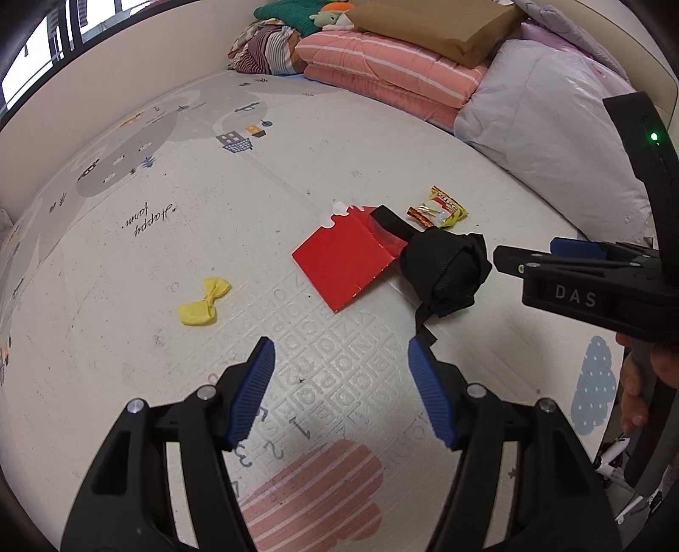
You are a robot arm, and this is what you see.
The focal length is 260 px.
Q: Quick one: depth of the surface at (537, 211)?
A. 109.7 cm
B. 53.9 cm
C. 37.7 cm
D. 76.9 cm
A: C.
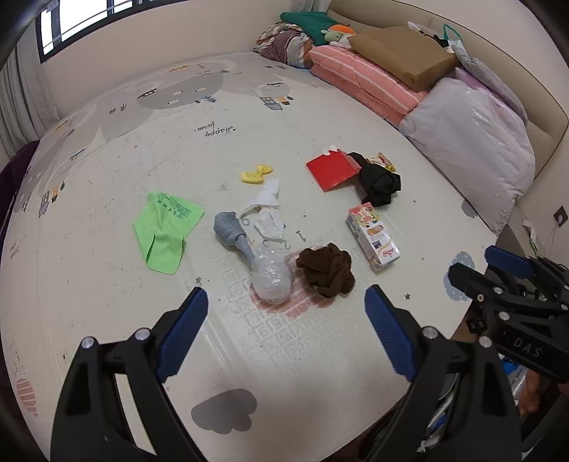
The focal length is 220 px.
Q: Quick one: depth of the surface at (379, 366)?
A. 27.9 cm
B. 40.7 cm
C. 59.4 cm
A: A.
